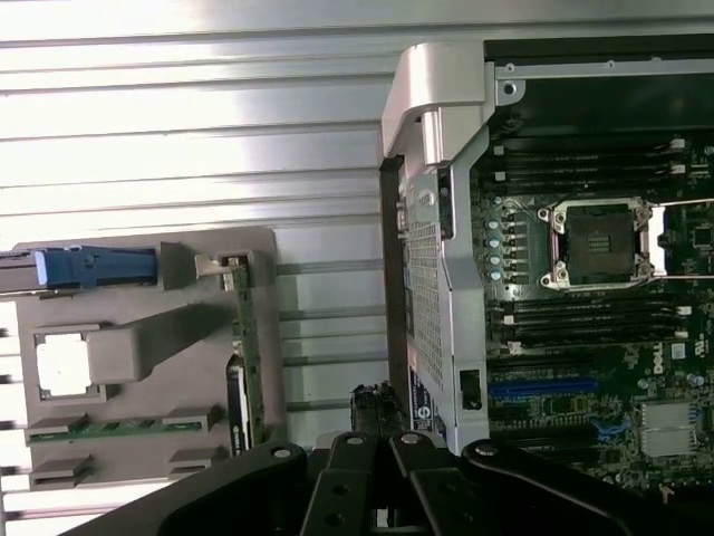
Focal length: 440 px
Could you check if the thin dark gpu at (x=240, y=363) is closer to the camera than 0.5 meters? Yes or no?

yes

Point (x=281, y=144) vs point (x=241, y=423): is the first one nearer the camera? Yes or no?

no

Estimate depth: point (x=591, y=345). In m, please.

0.366 meters

